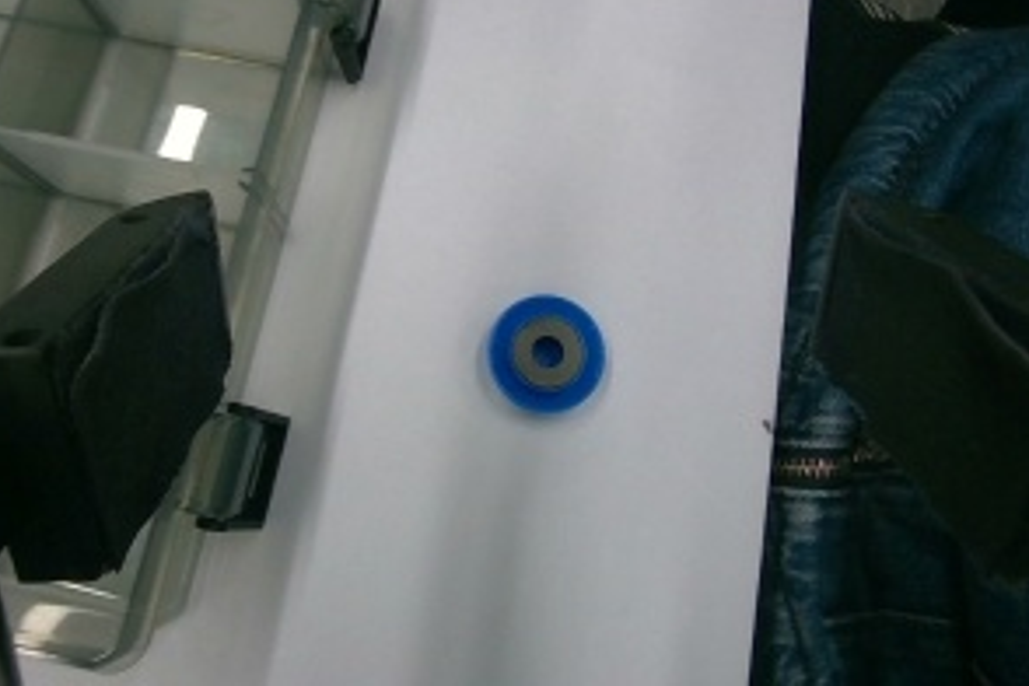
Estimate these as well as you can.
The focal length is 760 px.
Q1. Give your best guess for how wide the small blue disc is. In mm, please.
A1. 29

